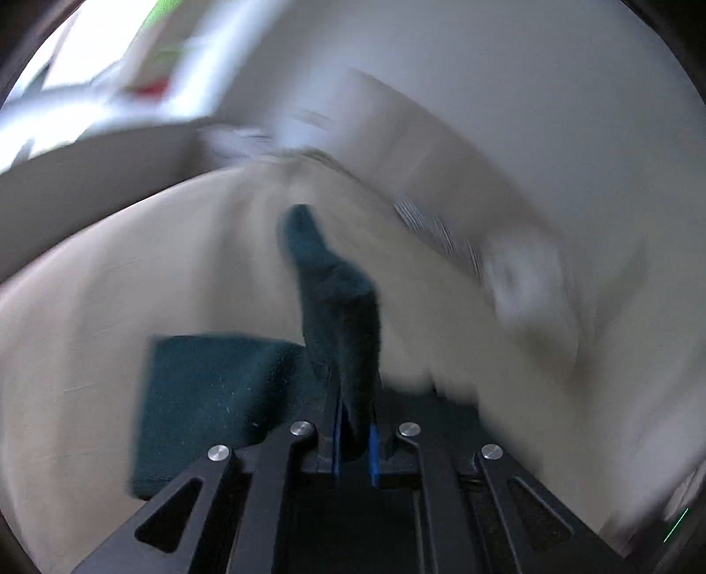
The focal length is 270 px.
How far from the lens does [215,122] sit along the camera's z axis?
1.347 meters

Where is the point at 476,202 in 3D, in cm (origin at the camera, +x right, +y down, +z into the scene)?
(81.6, -68.0, 156.8)

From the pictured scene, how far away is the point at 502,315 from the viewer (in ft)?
3.613

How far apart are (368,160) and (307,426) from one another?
5.656 ft

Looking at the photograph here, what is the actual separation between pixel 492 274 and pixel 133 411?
61.65 inches

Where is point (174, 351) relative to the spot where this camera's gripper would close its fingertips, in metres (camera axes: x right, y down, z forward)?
(-0.171, 0.009, 0.083)

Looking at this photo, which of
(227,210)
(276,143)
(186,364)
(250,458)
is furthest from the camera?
(276,143)

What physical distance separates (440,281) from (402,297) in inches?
15.68

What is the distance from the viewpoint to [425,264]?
1048 millimetres

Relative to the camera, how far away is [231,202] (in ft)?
1.579

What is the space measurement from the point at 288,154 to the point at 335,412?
4.229 feet

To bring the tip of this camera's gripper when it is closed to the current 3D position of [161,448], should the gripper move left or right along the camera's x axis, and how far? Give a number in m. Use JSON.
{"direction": "left", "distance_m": 0.144}

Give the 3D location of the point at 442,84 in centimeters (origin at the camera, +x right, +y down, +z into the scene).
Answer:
(59.7, -148.4, 128.4)

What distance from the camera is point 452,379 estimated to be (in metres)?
0.501

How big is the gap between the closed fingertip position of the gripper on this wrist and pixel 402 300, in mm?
525

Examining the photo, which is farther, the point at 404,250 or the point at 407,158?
the point at 407,158

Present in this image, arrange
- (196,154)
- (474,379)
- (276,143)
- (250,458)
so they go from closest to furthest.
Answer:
(250,458) → (474,379) → (196,154) → (276,143)

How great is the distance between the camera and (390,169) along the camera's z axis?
5.022 ft

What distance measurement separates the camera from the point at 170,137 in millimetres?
1025

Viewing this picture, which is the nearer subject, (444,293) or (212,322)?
(212,322)

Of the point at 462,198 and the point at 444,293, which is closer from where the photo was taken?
the point at 444,293

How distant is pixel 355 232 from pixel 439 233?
77.5 cm

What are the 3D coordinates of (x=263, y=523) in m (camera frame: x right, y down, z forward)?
(-0.019, 0.046, 0.041)

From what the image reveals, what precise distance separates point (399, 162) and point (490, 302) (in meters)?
0.999

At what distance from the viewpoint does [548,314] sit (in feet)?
3.288

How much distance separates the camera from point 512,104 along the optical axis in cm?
125.8

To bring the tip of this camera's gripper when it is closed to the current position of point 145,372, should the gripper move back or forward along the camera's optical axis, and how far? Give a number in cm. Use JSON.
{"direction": "forward", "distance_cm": 5.2}
